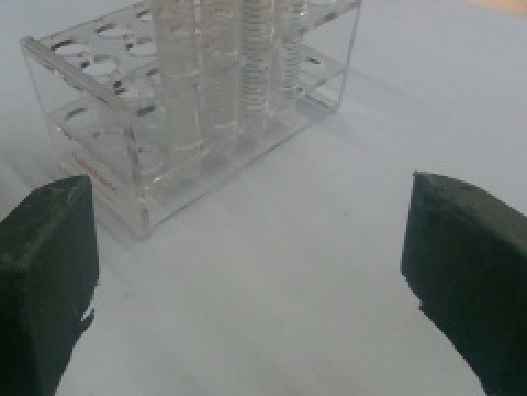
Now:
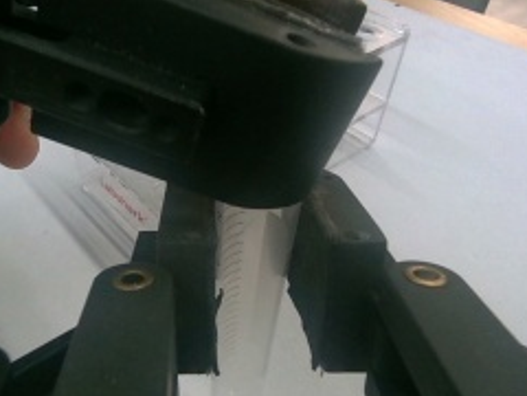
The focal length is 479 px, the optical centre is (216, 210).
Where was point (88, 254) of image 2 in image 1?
hidden
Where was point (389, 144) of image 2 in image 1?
[353, 106]
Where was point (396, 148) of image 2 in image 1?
[361, 111]
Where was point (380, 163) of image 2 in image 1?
[346, 126]
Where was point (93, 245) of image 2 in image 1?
hidden
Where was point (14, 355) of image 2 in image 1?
out of view
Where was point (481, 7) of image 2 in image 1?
out of view
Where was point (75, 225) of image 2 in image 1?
hidden
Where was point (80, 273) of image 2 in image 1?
hidden
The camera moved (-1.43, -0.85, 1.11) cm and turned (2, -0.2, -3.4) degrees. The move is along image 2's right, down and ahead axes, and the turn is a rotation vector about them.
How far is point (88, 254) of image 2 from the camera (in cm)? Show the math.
Match in image 1: hidden, so can't triangulate
Depth by eye: about 22.5 cm
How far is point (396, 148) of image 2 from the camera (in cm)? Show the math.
Match in image 1: (361, 111)
Lens distortion: small
Corrected for the turn = (361, 111) rotated by (-2, 0.2, 3.4) degrees = (367, 137)
Parallax in x = 367 - 396 = -29 px
Pixels from centre = 367 - 216 = 151 px
Depth = (focal length * move right - pixels from centre * move ahead) / parallax = (479 * (-1.43) - 151 * 1.11) / (-29) = (-684.97 - 167.61) / (-29) = -852.58 / (-29) = 29.4 cm
